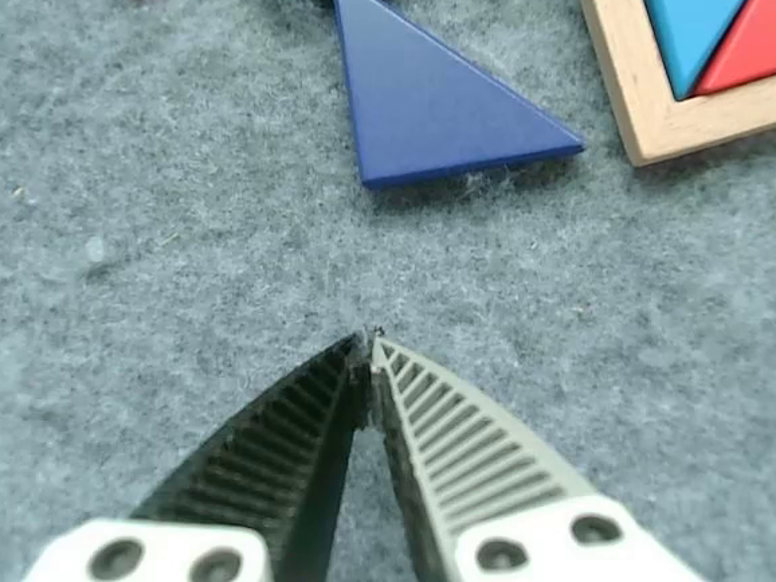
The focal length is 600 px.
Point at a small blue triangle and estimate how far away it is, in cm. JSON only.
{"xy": [432, 117], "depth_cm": 12.6}
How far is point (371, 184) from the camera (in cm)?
12.9
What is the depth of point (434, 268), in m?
0.135
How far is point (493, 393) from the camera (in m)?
0.132
